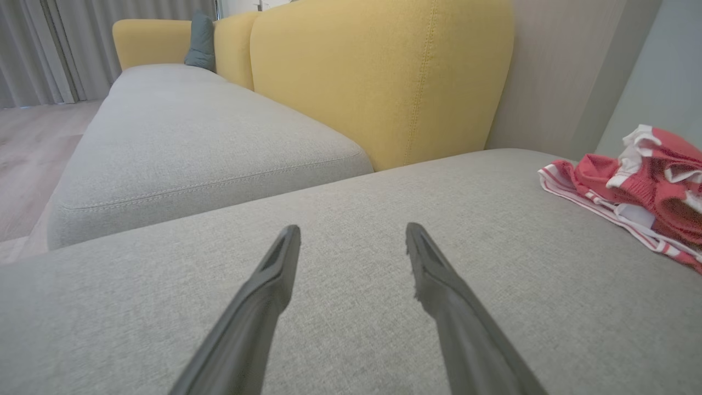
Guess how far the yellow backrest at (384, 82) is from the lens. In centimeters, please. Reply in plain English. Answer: From the viewpoint of this photo, the yellow backrest at (384, 82) is 56.4 centimeters away.
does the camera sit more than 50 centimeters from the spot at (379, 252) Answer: no
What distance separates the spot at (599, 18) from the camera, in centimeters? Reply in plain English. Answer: From the viewpoint of this photo, the spot at (599, 18) is 47.9 centimeters away.
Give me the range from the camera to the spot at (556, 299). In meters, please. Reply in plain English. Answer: The spot at (556, 299) has a depth from the camera of 0.181 meters.
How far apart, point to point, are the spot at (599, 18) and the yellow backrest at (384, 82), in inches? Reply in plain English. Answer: As the crow flies, the spot at (599, 18) to the yellow backrest at (384, 82) is 16.7 inches.
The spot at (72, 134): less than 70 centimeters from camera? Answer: no
